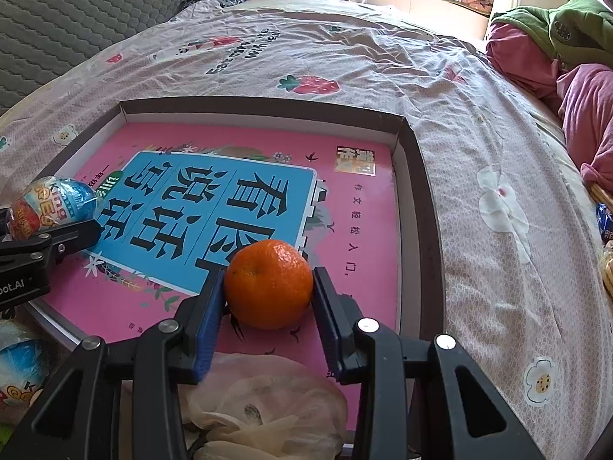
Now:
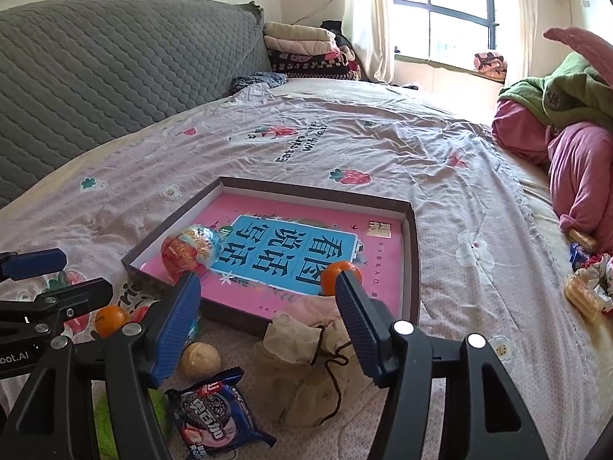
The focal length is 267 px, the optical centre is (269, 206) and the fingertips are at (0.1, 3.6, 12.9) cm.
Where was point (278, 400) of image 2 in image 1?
out of view
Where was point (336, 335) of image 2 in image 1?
out of view
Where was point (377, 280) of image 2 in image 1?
[353, 263]
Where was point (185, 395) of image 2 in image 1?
out of view
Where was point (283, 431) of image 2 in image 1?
out of view
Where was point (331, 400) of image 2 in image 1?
out of view
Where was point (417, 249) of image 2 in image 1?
[428, 194]
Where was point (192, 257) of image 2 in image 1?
[32, 230]
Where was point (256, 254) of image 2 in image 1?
[140, 218]
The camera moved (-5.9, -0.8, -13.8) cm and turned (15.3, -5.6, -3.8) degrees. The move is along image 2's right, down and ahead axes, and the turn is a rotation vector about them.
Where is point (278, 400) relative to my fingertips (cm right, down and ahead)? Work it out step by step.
In image 1: out of view, so can't triangulate
Depth ≈ 14.8 cm
Right of the camera ≈ 0.6 cm
Down from the camera ≈ 13.3 cm
From the fingertips = (right, down, depth) - fingertips = (0.6, 13.3, 14.8) - (0.1, 3.6, 12.9) = (0.5, 9.7, 1.9) cm
Between the fingers? no
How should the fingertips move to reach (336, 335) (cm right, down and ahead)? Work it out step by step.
In image 1: out of view, so can't triangulate
Depth ≈ 14.8 cm
Right of the camera ≈ 4.1 cm
Down from the camera ≈ 8.0 cm
From the fingertips = (right, down, depth) - fingertips = (4.1, 8.0, 14.8) - (0.1, 3.6, 12.9) = (4.0, 4.4, 1.9) cm
Between the fingers? no
